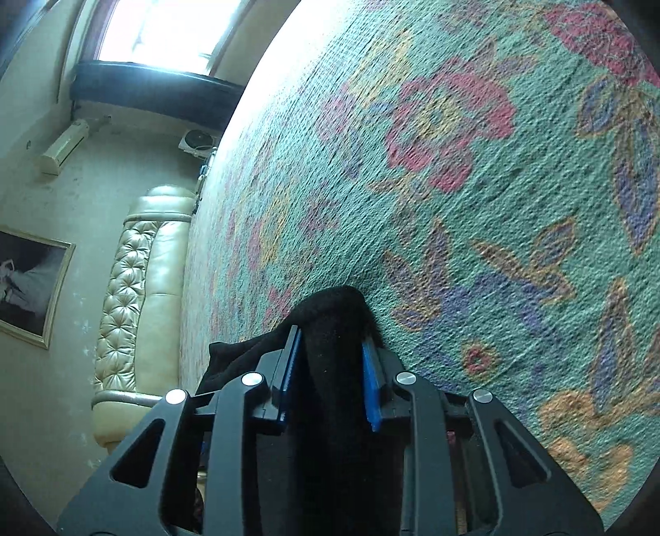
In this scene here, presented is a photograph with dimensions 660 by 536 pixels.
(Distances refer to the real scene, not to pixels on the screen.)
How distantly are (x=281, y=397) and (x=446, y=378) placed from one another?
5.7 centimetres

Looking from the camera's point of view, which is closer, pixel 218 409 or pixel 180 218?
pixel 218 409

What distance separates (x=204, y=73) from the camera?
212.2cm

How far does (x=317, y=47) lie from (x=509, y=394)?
0.466 m

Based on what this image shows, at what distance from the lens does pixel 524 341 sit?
55mm

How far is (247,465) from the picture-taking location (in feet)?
0.142

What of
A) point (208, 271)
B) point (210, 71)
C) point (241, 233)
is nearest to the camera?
point (241, 233)

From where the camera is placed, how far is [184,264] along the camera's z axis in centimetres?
150.6

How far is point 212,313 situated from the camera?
0.493 metres

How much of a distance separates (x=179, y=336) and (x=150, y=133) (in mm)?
2744

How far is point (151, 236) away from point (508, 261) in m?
1.979

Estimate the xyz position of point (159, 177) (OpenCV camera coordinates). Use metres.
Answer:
(-1.751, -0.902, 2.056)

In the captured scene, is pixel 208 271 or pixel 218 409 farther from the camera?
pixel 208 271

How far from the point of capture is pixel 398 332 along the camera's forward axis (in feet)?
0.322

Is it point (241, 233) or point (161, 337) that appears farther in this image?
point (161, 337)

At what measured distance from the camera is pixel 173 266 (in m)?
1.444

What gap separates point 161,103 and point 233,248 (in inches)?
125.10

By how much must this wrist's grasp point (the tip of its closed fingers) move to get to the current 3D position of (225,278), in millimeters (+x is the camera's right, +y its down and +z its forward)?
(-181, -15, 285)

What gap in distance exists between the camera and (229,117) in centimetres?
255.5

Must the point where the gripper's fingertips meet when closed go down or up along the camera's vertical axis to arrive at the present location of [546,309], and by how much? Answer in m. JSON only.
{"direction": "up", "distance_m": 0.024}

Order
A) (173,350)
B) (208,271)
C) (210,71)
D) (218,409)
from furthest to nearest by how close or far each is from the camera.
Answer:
(210,71) → (173,350) → (208,271) → (218,409)

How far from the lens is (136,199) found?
5.311ft

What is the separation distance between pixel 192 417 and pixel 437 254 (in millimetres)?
102

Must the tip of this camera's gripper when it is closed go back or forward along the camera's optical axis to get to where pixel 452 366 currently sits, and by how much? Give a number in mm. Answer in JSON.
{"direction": "back", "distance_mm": 55}

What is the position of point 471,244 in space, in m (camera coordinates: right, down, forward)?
(0.048, -0.007, 0.077)

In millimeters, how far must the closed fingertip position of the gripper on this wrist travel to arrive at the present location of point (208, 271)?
566

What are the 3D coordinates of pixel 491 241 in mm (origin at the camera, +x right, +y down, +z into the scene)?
(53, -8, 70)
